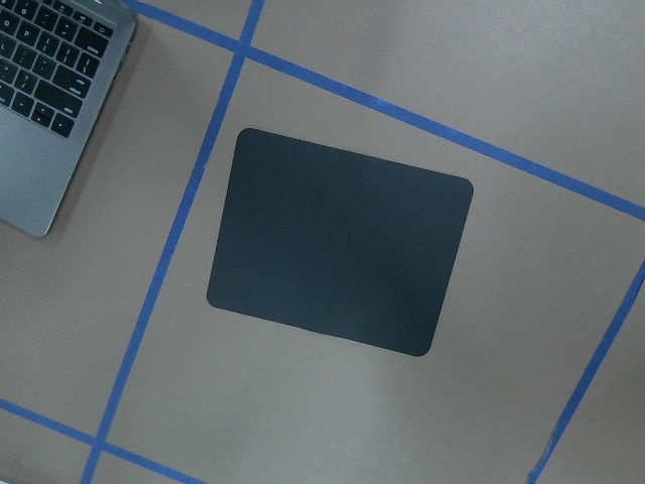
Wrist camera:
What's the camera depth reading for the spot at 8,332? 17.5 inches
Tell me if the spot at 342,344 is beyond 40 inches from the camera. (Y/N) N
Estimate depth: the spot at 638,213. 15.6 inches
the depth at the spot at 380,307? 16.6 inches
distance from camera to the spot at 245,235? 16.5 inches
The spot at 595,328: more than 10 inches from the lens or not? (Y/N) Y
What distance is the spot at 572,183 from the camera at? 15.5 inches
